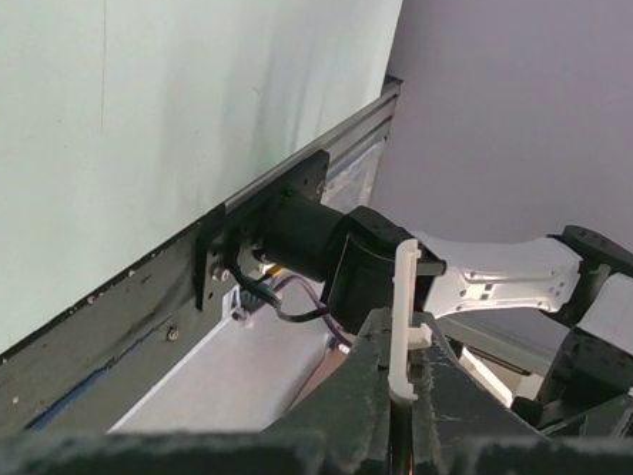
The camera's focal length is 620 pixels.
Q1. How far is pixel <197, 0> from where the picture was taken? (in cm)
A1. 34.4 cm

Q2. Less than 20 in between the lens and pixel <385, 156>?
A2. Nope

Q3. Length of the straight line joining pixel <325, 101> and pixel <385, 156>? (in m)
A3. 0.252 m

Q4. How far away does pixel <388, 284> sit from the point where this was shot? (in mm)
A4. 463 mm

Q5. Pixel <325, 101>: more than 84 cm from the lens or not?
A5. Nope

